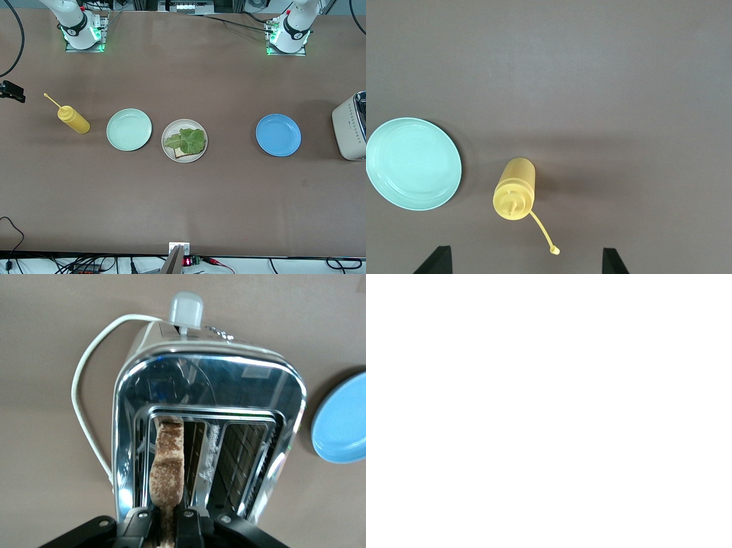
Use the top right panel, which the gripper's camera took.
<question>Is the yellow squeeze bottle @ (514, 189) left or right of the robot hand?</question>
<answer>left</answer>
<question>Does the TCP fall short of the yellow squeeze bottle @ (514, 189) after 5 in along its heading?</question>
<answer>Yes.</answer>
